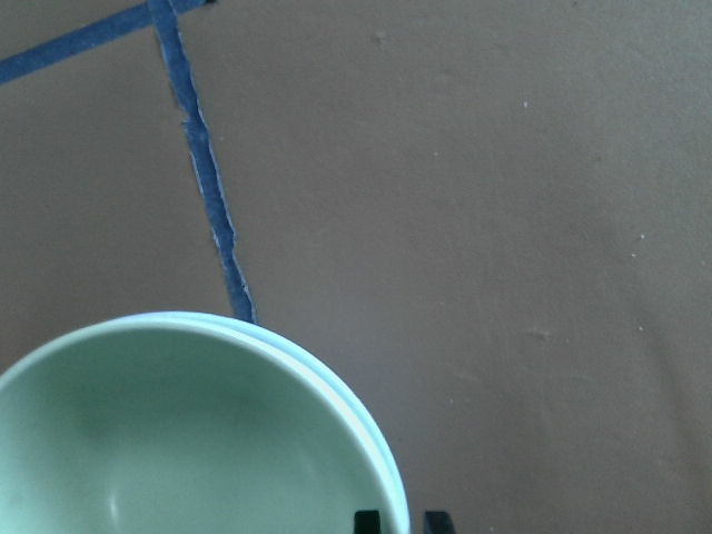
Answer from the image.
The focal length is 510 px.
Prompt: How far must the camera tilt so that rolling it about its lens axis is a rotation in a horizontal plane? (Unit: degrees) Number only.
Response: 9

